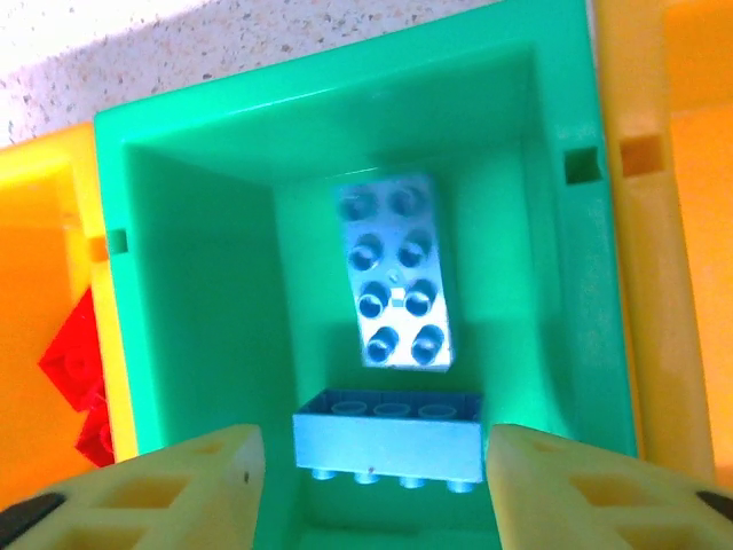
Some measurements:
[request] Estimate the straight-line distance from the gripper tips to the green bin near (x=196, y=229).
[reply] 8.6 centimetres
